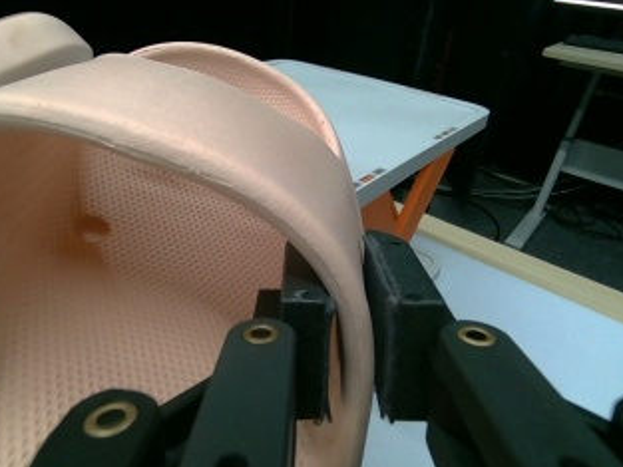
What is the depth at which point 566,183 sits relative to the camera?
2020mm

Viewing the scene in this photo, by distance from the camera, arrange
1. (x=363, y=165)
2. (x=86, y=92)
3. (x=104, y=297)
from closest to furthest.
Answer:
(x=86, y=92)
(x=104, y=297)
(x=363, y=165)

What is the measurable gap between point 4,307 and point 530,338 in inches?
15.80

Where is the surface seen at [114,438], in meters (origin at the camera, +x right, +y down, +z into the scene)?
(-0.023, 0.024, 0.051)

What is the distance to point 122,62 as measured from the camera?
0.094 m

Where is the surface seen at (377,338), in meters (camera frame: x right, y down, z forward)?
(0.012, 0.020, 0.083)

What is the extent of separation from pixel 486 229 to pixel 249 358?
196.9cm

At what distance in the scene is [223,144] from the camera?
0.077 m

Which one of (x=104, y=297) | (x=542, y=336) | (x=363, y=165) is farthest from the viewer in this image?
(x=542, y=336)

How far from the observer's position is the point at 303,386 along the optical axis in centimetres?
7.6

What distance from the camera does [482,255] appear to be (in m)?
0.538

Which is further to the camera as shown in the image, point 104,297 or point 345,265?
point 104,297

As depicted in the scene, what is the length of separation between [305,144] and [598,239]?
85.11 inches

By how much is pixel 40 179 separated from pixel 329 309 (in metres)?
0.094

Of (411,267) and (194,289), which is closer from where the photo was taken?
(411,267)

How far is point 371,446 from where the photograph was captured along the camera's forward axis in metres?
0.294

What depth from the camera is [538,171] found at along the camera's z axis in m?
2.181

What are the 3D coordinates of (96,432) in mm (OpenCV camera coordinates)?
(-26, 24, 52)

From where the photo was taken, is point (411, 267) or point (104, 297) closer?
point (411, 267)

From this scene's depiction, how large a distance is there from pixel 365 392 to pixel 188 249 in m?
0.104

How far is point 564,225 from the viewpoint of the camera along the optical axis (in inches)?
76.90

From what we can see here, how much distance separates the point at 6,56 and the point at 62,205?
119 millimetres

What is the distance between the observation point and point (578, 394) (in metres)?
0.345
